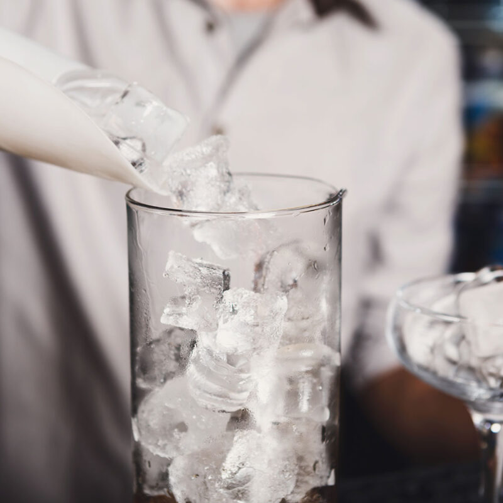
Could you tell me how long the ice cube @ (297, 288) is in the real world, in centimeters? My estimate is 4.3 centimeters.
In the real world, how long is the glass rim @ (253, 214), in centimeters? 8.9 centimeters.
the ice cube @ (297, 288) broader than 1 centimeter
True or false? True
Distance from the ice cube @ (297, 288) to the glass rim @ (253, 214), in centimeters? That's roughly 4.0 centimeters.
